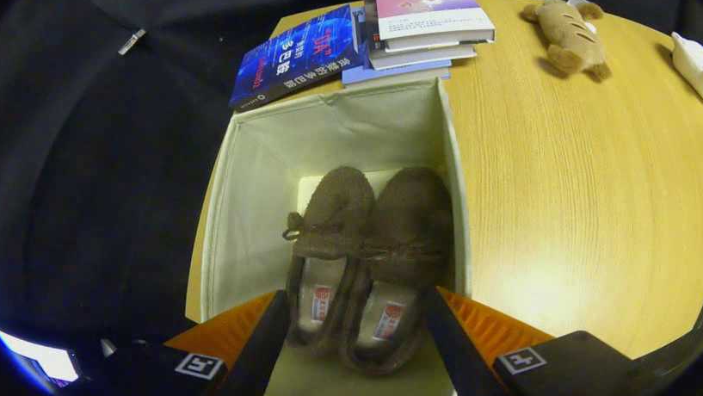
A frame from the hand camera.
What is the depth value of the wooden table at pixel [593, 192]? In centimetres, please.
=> 26.2 centimeters.
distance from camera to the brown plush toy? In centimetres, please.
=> 26.1 centimeters.
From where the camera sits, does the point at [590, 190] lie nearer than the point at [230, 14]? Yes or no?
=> Yes.
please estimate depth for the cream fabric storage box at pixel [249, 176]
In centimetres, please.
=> 29.4 centimeters.
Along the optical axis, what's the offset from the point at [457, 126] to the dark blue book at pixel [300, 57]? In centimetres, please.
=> 6.1 centimeters.
